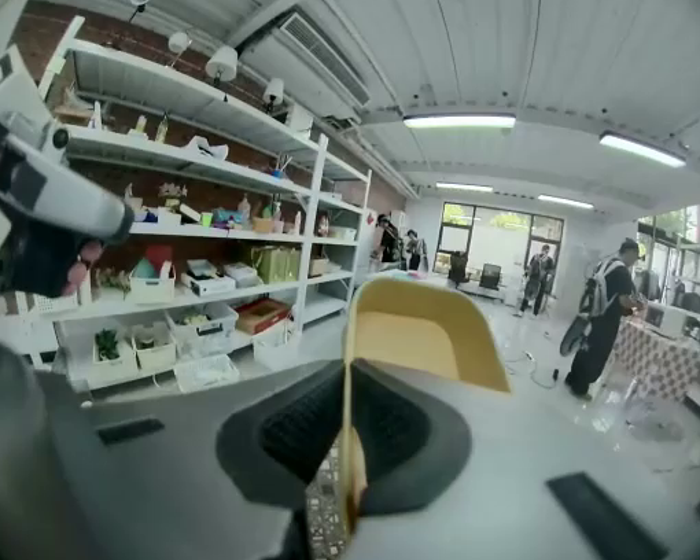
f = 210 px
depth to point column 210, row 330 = 1.17 m
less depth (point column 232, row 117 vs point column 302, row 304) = Point column 232, row 117
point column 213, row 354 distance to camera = 1.30 m
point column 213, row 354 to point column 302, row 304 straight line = 0.96 m
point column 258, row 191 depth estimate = 1.96 m
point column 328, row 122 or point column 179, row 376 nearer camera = Point column 179, row 376
